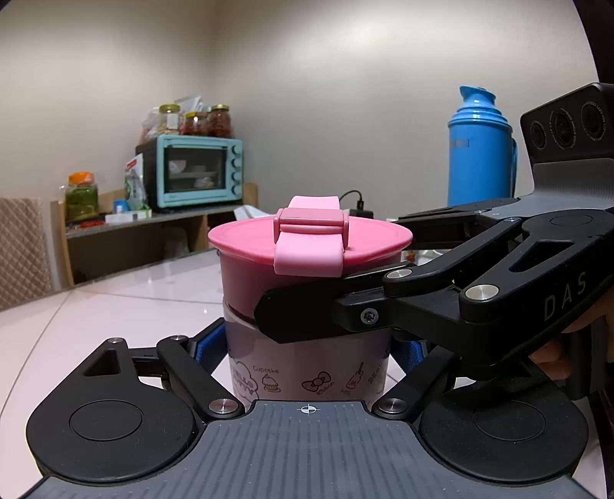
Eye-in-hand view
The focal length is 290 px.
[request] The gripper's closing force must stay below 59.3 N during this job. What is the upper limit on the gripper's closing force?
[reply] 59.3 N
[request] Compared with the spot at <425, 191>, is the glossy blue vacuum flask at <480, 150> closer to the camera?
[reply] Yes
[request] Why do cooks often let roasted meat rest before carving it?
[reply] Resting helps the meat keep more of its juices when it is cut.
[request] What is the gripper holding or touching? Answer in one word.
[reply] Cup
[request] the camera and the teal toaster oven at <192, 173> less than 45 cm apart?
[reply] No
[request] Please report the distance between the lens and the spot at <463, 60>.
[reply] About 70.2 cm
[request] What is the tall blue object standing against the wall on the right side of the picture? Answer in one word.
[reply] Flask
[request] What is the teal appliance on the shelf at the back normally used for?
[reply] It is used for baking, toasting or heating food.
